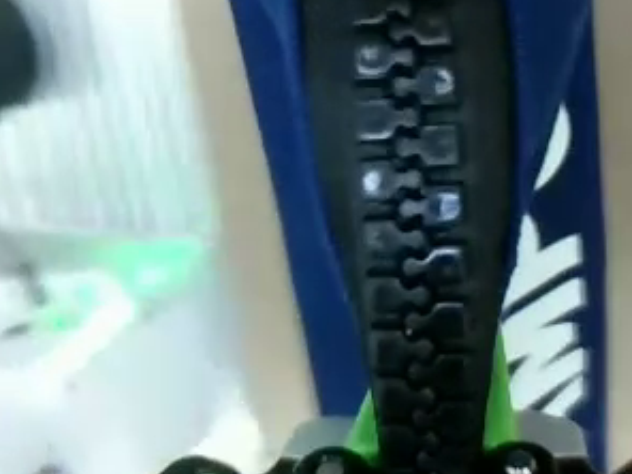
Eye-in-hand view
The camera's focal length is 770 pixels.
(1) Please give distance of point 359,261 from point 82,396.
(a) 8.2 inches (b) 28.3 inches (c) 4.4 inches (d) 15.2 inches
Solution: (d) 15.2 inches
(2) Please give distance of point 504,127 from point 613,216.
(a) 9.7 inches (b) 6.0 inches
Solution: (b) 6.0 inches
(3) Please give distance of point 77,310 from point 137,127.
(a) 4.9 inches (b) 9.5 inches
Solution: (a) 4.9 inches
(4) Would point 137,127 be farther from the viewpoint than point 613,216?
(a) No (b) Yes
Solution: (b) Yes
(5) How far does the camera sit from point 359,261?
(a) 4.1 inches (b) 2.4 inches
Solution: (a) 4.1 inches
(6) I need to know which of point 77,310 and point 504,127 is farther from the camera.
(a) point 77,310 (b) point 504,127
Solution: (a) point 77,310
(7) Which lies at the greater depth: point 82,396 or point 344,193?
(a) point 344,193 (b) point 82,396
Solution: (b) point 82,396
